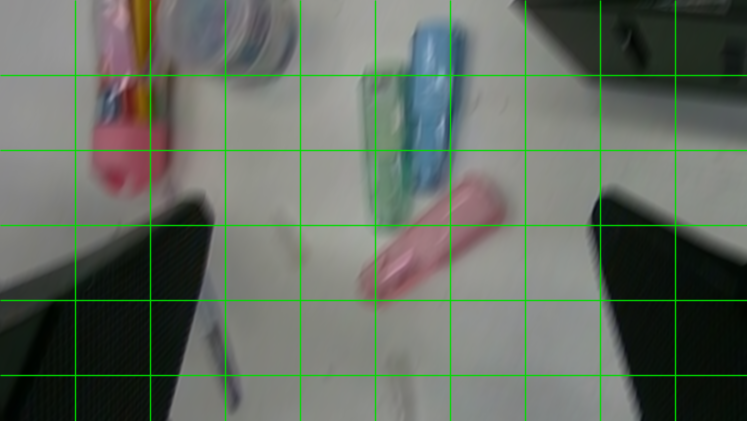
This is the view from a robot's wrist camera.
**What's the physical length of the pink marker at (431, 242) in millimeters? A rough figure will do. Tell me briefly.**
Estimated 87 mm.

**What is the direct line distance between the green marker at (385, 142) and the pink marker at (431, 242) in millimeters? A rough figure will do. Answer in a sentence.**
My estimate is 56 mm.

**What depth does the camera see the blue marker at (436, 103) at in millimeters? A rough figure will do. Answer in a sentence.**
The blue marker at (436, 103) sits about 336 mm away.

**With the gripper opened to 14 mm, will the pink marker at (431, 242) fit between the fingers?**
no

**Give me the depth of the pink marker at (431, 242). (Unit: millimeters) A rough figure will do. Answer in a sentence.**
It's about 325 mm away.

